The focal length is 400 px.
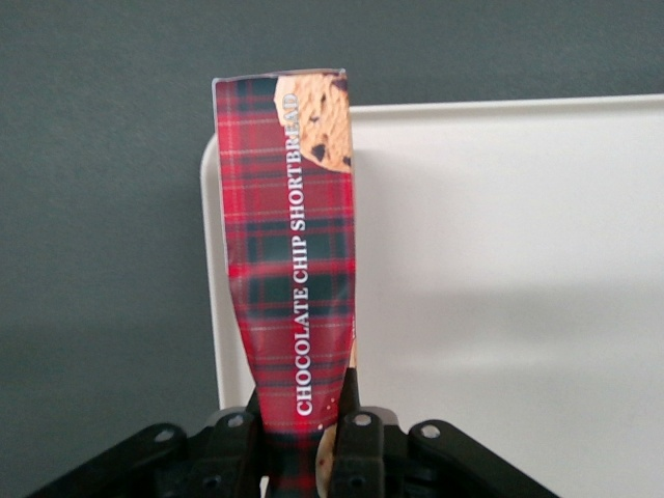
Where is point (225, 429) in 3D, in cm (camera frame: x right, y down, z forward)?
(-3.1, 4.9, 11.3)

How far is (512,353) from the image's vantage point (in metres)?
0.239

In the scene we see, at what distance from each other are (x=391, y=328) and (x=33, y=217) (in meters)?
0.209

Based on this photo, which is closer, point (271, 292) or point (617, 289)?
point (271, 292)

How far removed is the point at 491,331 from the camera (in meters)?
0.237

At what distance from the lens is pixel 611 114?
229 millimetres

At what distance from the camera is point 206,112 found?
0.220 m

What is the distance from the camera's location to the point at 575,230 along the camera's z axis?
234 millimetres

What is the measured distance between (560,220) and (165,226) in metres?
0.227

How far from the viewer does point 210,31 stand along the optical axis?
0.708ft

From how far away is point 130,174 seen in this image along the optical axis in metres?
0.220

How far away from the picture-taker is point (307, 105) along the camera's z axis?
105 mm

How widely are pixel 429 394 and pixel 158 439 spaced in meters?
0.171

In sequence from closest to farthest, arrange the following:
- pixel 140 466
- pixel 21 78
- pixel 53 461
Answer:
pixel 140 466, pixel 21 78, pixel 53 461

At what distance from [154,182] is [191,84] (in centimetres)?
5.7

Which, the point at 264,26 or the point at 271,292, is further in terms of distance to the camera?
the point at 264,26

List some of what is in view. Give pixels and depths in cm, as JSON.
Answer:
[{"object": "plaid carton", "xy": [291, 250], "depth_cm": 11.0}]

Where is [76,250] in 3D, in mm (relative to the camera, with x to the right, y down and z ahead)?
(-144, -2, 222)
